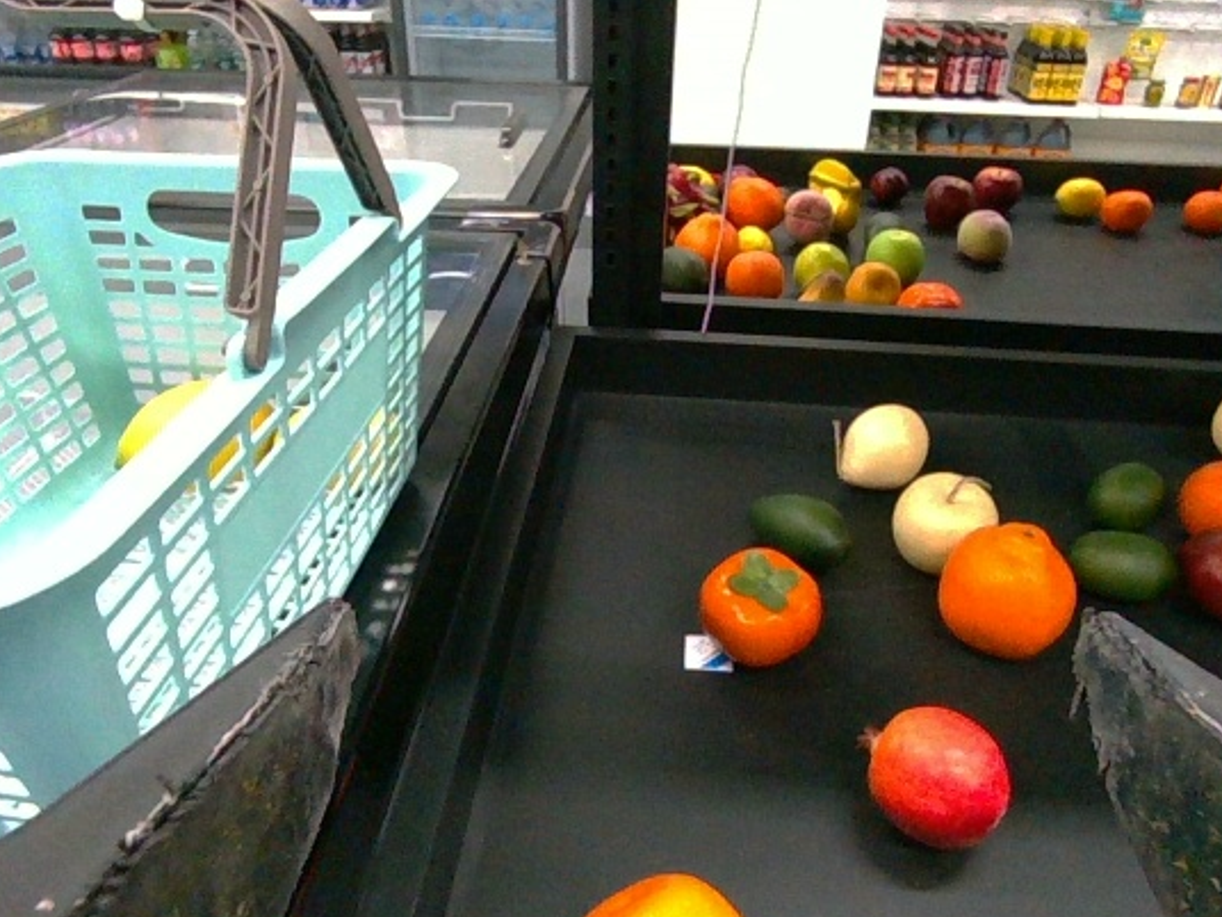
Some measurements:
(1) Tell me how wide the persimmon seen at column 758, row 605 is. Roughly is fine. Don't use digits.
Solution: eighty-seven millimetres
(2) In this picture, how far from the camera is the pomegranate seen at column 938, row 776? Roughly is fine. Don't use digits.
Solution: five hundred ten millimetres
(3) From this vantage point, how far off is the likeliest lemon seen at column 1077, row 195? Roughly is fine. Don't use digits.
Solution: one thousand six hundred thirty-one millimetres
